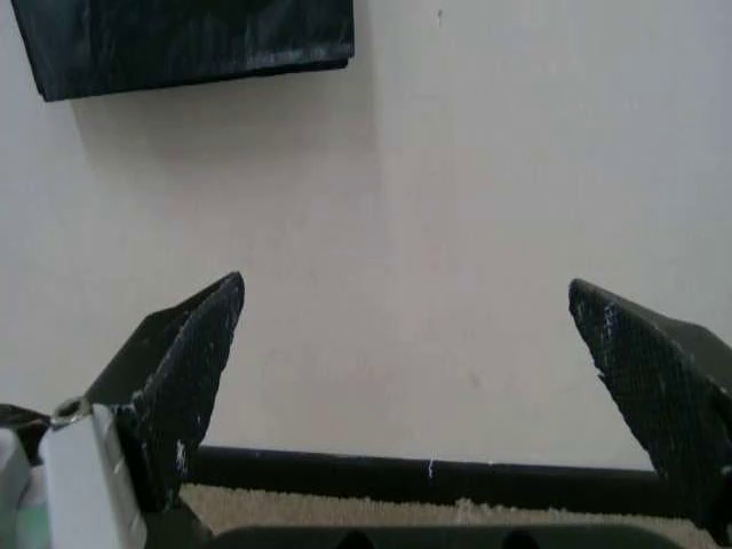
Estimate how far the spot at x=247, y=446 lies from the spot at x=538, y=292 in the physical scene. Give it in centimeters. It comes to 39.3 centimeters.
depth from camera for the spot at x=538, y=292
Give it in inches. It's 14.8 inches away.
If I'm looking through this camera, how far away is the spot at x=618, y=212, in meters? Roughly 0.343 meters.
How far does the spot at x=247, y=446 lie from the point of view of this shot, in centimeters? 50.4 centimeters, roughly.
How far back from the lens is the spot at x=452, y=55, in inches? 12.5 inches from the camera.
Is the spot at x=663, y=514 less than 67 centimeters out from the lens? Yes.
